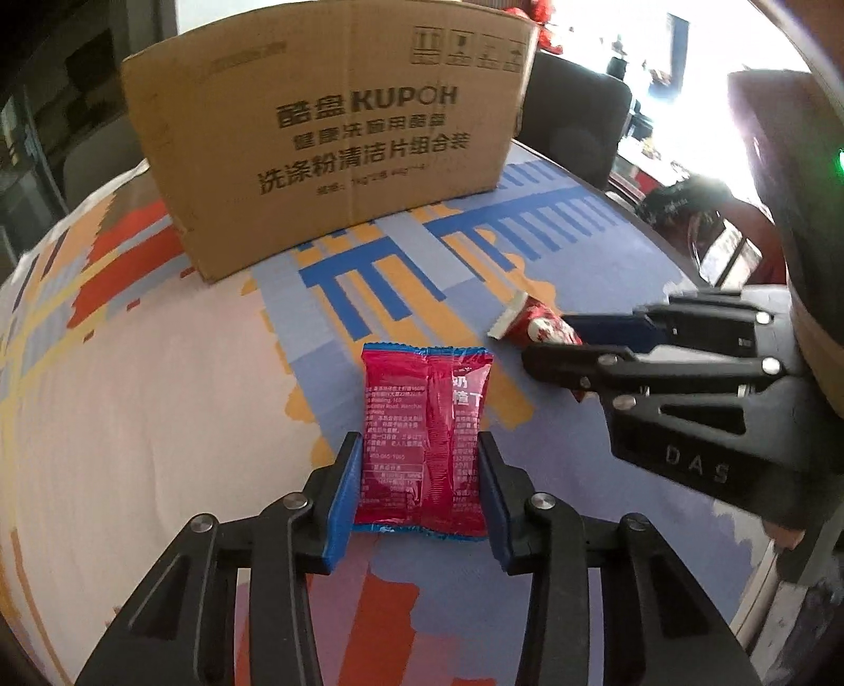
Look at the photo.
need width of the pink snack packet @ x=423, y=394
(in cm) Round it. about 4 centimetres
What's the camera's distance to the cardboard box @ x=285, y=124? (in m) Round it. about 0.12 metres
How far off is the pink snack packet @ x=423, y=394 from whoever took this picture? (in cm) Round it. about 12 centimetres
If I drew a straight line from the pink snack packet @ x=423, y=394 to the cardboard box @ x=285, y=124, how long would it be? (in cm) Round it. about 14 centimetres
